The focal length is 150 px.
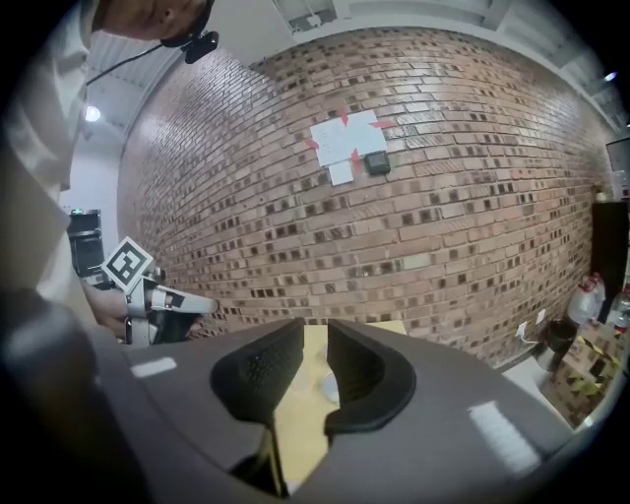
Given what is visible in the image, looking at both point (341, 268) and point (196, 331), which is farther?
point (196, 331)

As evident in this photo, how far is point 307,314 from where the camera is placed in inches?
28.18

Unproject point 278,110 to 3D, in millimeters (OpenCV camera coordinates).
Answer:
(-197, -719, 611)

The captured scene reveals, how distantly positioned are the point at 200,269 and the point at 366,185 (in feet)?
3.883

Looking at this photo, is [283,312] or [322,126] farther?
[283,312]

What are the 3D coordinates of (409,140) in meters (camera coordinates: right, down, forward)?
(0.389, -0.443, 0.480)

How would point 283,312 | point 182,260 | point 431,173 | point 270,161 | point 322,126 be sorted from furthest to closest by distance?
point 182,260
point 283,312
point 270,161
point 322,126
point 431,173

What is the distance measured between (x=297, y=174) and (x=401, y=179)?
442mm

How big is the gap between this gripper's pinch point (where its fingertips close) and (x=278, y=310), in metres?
0.748

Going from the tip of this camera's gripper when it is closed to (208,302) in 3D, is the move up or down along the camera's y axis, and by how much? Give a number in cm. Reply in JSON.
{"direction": "down", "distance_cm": 3.4}

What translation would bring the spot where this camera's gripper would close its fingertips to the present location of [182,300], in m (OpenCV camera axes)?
(-0.187, 0.026, 0.061)

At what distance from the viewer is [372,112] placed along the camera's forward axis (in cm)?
49.8

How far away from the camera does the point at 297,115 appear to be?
0.589m

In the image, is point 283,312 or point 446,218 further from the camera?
point 283,312

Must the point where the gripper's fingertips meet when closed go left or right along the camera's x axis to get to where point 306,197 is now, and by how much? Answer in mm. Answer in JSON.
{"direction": "left", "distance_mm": 32}

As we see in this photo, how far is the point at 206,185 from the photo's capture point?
810mm

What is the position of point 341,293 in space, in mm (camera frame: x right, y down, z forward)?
(117, 214, 653)

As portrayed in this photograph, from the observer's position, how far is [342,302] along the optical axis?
656 millimetres

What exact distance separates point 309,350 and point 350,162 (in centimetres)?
78.9

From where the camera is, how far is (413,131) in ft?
1.529

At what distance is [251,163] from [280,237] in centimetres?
43.0

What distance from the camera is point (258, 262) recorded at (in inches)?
29.73

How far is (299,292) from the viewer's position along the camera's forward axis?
711mm

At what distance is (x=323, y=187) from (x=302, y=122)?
355mm

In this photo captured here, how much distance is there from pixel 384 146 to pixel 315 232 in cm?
47.3

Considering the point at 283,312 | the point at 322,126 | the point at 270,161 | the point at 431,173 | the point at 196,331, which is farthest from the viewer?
the point at 196,331

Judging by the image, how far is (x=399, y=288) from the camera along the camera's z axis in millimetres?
577
